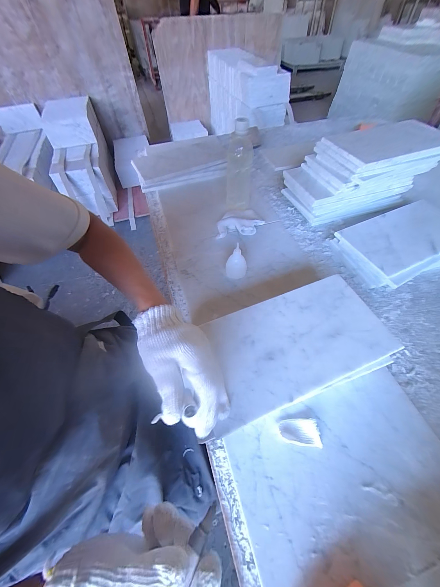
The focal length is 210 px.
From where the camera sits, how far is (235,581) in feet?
2.476

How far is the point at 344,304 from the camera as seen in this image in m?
0.359

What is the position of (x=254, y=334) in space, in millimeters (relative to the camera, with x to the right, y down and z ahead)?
(55, 64, 330)

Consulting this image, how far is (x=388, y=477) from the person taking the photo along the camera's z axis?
286 millimetres

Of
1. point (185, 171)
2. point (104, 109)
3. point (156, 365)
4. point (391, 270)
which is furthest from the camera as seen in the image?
point (104, 109)

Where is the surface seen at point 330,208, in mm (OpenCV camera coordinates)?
(288, -222, 546)

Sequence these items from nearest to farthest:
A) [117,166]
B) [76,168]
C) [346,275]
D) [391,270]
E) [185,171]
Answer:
[391,270]
[346,275]
[185,171]
[76,168]
[117,166]

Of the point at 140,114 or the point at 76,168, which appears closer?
the point at 76,168

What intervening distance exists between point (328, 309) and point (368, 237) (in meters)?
0.261

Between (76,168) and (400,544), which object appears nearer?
(400,544)

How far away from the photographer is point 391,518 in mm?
266

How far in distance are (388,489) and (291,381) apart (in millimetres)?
189

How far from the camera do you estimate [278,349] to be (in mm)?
315

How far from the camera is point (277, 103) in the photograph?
1482mm

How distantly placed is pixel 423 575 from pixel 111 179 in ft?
7.797

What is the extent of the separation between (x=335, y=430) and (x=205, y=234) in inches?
19.32

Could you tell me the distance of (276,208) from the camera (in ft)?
2.056

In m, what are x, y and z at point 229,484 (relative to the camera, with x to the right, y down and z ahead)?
(0.013, 0.268, 0.293)

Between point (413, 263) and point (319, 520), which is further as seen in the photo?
point (413, 263)

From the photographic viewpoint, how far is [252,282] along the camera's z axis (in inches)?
18.58

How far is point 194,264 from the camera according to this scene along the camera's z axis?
501 mm

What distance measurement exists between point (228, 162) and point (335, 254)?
1.507ft

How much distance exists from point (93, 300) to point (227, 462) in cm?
143.2
